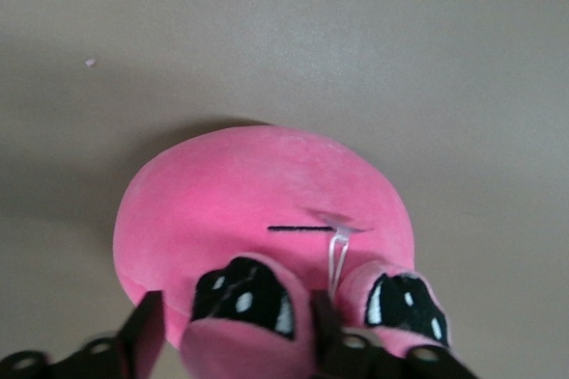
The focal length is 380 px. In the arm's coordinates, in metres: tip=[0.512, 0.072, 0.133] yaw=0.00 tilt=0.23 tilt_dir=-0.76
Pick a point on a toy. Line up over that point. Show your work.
Toy: at (250, 207)
Spot straight below the gripper: (237, 306)
Gap right in the picture: about 0.009 m
Gap up in the picture: about 0.039 m
Picture right, in the arm's axes = (cos(yaw), sin(yaw)) = (cos(0.00), sin(0.00)) = (1.000, 0.000)
Picture up, in the arm's axes = (-sin(yaw), cos(yaw)) = (0.000, 1.000)
Move = gap right * picture right + gap up * picture up = 0.009 * (1.000, 0.000) + 0.039 * (0.000, 1.000) = (0.009, 0.039) m
Goal = tip + move = (0.512, 0.072) + (0.009, 0.039) = (0.521, 0.111) m
Distance to move = sqrt(0.009^2 + 0.039^2) = 0.040 m
Lined up before moving (within 0.02 m)? 0.040 >= 0.02, so no
